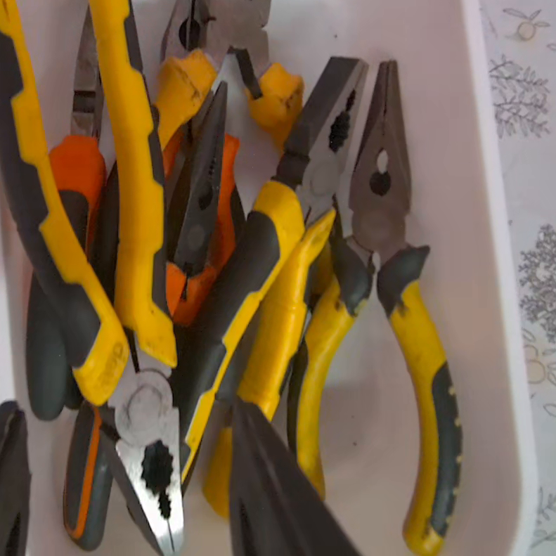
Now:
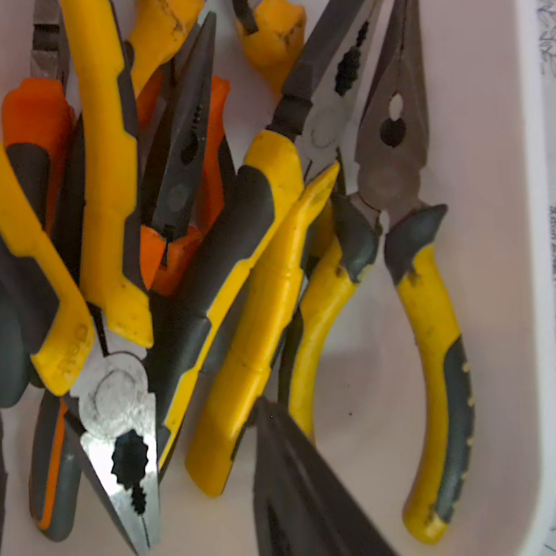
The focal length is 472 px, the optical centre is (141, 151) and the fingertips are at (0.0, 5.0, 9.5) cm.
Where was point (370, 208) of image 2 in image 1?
[363, 249]
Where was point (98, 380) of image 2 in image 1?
[131, 393]
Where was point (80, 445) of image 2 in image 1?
[115, 452]
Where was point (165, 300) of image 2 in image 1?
[185, 329]
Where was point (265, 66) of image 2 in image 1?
[269, 126]
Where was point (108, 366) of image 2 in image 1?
[139, 381]
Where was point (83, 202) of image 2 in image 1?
[116, 241]
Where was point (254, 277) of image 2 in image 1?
[263, 308]
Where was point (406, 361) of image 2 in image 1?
[401, 388]
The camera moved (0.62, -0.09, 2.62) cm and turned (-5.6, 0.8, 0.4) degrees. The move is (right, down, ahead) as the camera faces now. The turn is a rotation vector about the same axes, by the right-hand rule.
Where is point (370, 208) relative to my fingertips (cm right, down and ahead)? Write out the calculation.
Same point in image 1: (363, 249)
Lens distortion: small
Without the rotation = (363, 249) rotated by (5.6, -0.8, -0.4) degrees = (352, 200)
Parallax in x = 352 − 370 = -18 px
Pixels from centre = 352 − 141 = 211 px
Depth = (focal length × move right − pixels from centre × move ahead) ÷ parallax = (472 × 0.62 − 211 × 2.62) ÷ (-18) = (292.64 − 552.82) ÷ (-18) = -260.18 ÷ (-18) = 14.5 cm
Right of the camera = (x − centre x) × depth ÷ focal length = (370 − 141) × 14.5 ÷ 472 = 7.0 cm
Down from the camera = (y − centre y) × depth ÷ focal length = (208 − 151) × 14.5 ÷ 472 = 1.8 cm
Offset = (right, down, depth) − fingertips = (7.0, 1.8, 14.5) − (0.0, 5.0, 9.5) = (7.0, -3.2, 5.0) cm
Between the fingers? no
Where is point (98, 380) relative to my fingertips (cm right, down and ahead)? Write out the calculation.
Same point in image 1: (131, 393)
Lens distortion: small
Without the rotation = (131, 393) rotated by (5.6, -0.8, -0.4) degrees = (126, 338)
Parallax in y = 338 − 380 = -42 px
Pixels from centre = 338 − 151 = 187 px
Depth = (focal length × move down − pixels from centre × move ahead) ÷ parallax = (472 × (-0.09) − 187 × 2.62) ÷ (-42) = (-42.48 − 489.94) ÷ (-42) = -532.42 ÷ (-42) = 12.7 cm
Right of the camera ≈ -1.1 cm
Down from the camera ≈ 5.8 cm
Offset = (right, down, depth) − fingertips = (-1.1, 5.8, 12.7) − (0.0, 5.0, 9.5) = (-1.1, 0.8, 3.2) cm
Between the fingers? no
